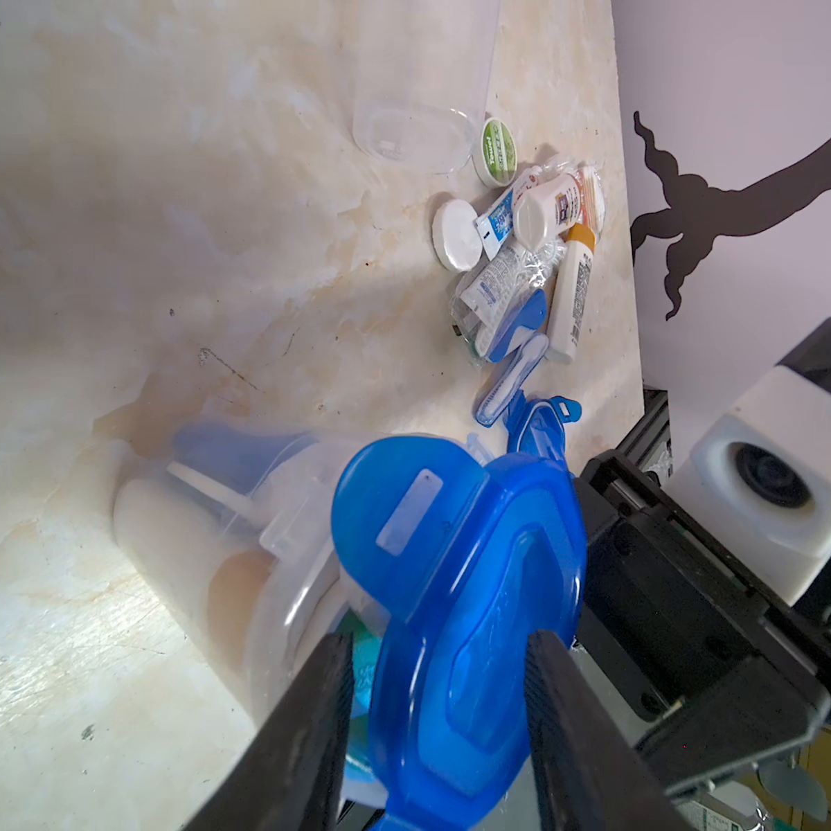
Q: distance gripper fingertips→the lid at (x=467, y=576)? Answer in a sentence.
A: Right now, the lid at (x=467, y=576) is 1.8 cm from the gripper tips.
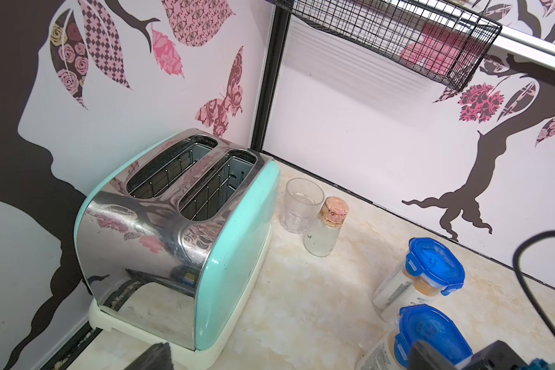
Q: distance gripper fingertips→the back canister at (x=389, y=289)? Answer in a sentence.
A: Right now, the back canister at (x=389, y=289) is 39.2 cm from the gripper tips.
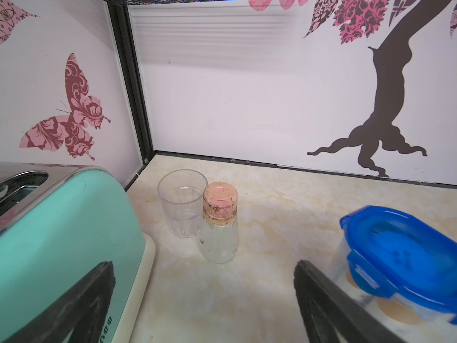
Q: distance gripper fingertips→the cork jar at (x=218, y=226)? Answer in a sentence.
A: Right now, the cork jar at (x=218, y=226) is 17.1 cm from the gripper tips.
